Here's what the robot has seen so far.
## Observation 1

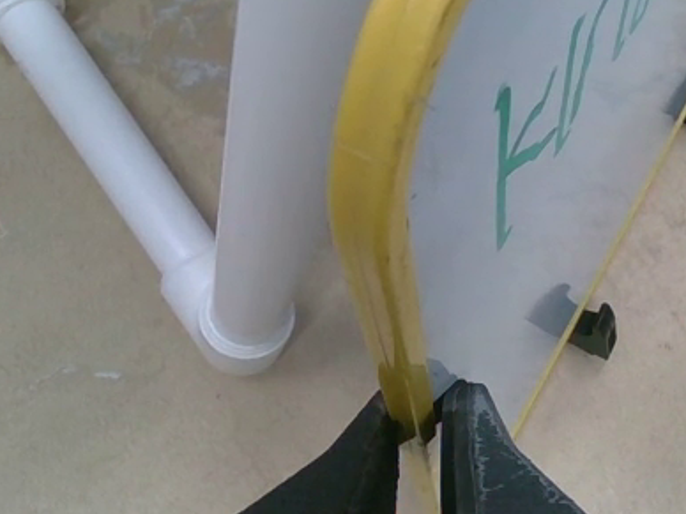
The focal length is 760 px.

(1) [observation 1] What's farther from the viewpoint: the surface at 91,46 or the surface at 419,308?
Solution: surface at 91,46
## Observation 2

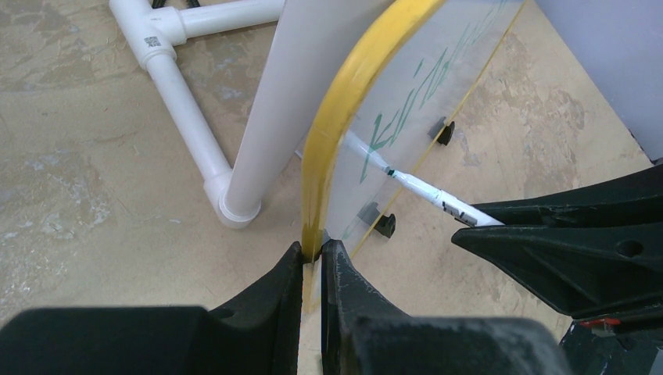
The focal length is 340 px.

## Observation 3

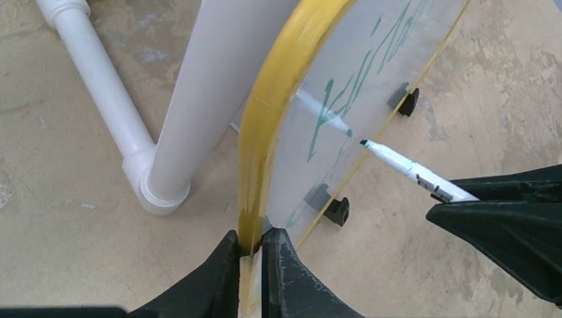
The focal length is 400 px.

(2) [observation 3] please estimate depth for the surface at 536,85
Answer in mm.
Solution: 526
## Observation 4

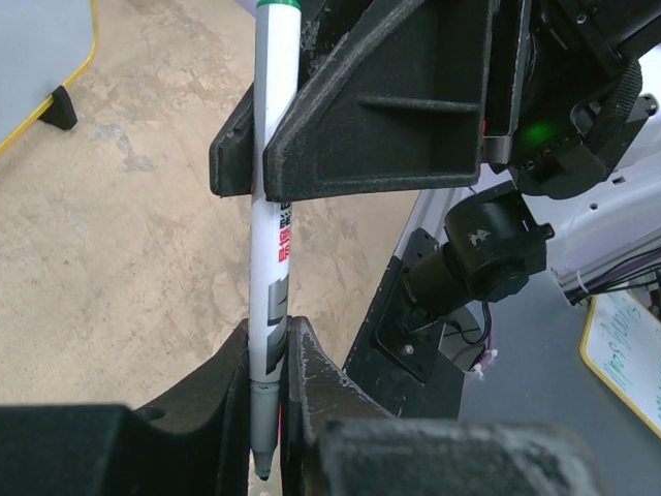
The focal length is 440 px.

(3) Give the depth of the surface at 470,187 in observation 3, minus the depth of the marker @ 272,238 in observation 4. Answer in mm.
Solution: 113
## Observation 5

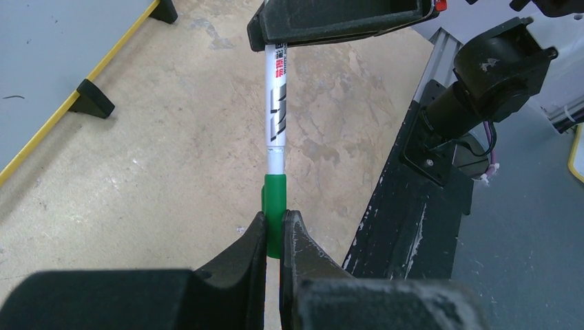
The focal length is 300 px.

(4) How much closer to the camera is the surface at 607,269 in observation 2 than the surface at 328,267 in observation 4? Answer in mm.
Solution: 269
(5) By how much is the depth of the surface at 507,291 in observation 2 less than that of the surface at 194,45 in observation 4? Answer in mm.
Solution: 96
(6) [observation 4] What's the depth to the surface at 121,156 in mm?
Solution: 357
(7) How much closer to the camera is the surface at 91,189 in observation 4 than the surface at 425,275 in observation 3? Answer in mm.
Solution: 55
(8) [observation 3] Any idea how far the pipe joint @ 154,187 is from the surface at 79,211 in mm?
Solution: 72
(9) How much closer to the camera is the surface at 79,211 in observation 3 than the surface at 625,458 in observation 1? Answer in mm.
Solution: 45
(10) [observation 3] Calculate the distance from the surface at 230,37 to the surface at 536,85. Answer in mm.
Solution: 529
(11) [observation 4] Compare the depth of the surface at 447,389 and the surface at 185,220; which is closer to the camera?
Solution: surface at 185,220
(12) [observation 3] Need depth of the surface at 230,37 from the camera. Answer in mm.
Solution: 140
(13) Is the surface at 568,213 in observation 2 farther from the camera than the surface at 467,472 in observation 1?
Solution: Yep.
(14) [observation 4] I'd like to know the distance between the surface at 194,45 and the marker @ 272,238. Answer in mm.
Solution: 475
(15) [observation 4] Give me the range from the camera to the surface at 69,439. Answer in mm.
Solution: 32
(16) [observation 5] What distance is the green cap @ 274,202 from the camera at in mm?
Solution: 138
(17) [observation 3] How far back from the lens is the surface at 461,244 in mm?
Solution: 407
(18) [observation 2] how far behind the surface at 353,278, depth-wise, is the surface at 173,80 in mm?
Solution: 194
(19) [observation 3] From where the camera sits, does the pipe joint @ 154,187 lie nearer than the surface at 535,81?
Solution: Yep.
